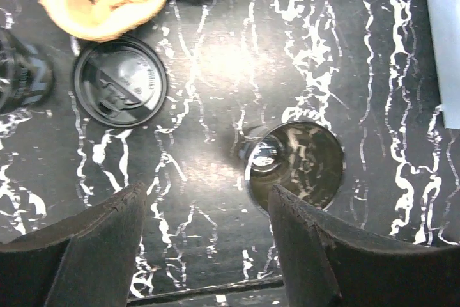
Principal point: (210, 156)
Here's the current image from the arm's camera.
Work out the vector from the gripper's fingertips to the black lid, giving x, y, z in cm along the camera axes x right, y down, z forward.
(-9.3, -10.6, 13.5)
